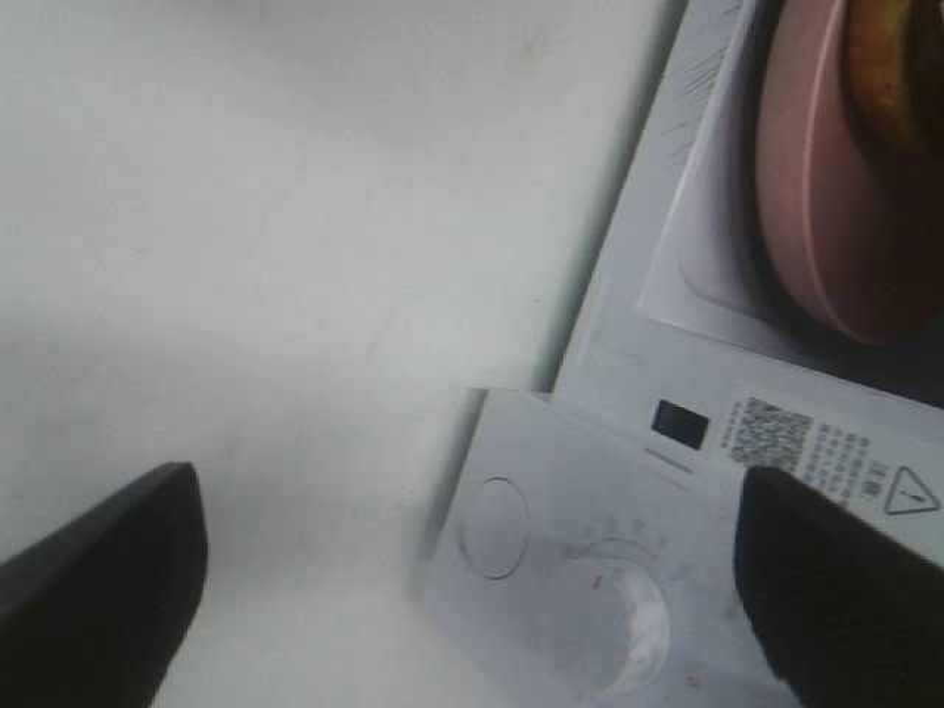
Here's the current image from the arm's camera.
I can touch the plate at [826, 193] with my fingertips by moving 16 cm to the right, 1 cm up and 22 cm forward.
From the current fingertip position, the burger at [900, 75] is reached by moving 17 cm to the right, 6 cm up and 20 cm forward.
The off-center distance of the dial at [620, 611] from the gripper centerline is 4 cm to the right.
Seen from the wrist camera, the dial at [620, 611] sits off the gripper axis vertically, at 8 cm down.
